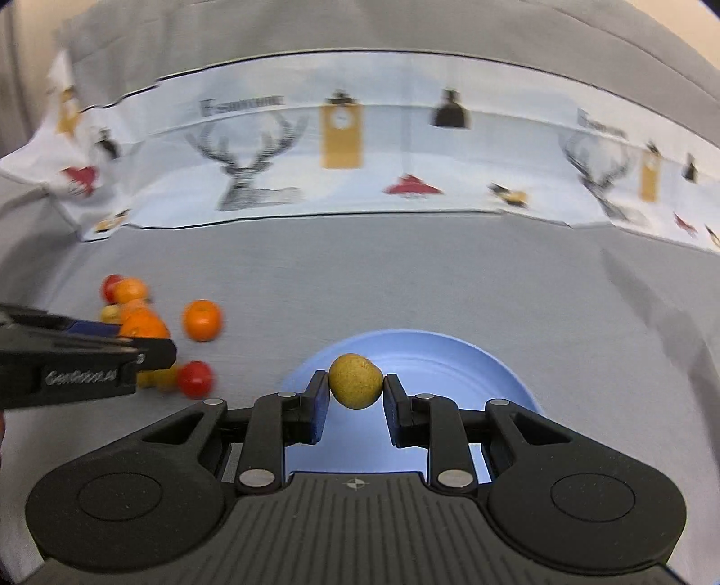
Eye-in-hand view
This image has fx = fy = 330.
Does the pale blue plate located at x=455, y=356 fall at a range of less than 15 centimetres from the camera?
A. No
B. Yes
A
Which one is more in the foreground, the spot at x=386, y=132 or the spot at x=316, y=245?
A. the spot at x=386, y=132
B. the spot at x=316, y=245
B
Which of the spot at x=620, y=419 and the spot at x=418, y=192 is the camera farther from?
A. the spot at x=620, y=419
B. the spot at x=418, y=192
B
